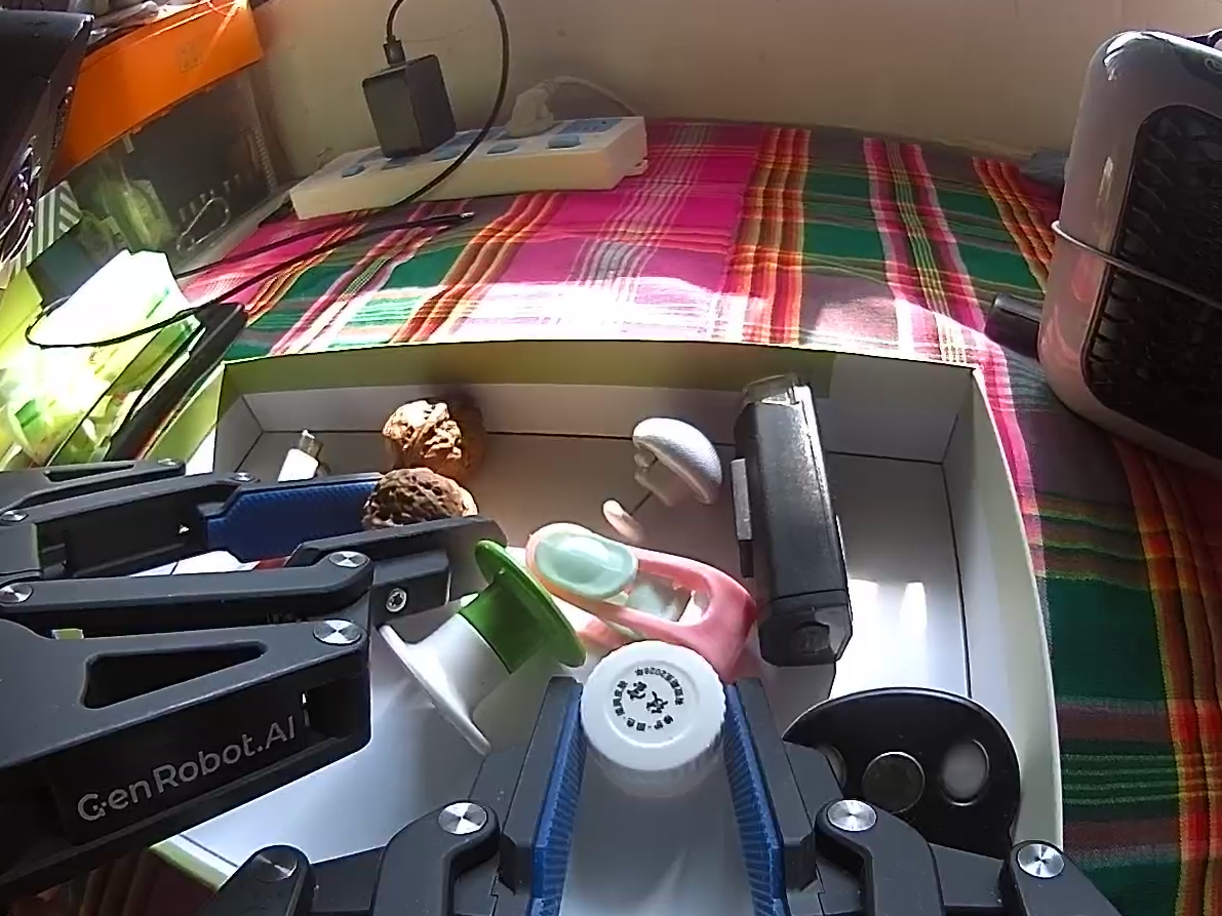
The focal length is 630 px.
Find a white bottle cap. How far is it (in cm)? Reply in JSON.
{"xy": [655, 704], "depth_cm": 11.3}
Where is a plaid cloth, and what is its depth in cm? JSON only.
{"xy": [1174, 667], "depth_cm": 12.0}
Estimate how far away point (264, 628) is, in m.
0.076
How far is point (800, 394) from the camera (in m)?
0.146
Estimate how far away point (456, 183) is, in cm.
32.9
